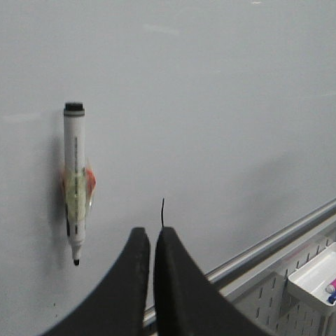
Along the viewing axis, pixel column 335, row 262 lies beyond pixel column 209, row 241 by 29.9 cm.
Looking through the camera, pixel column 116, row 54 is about 26.8 cm away.
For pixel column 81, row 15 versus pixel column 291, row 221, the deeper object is pixel column 291, row 221.
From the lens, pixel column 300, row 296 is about 63.4 cm away.
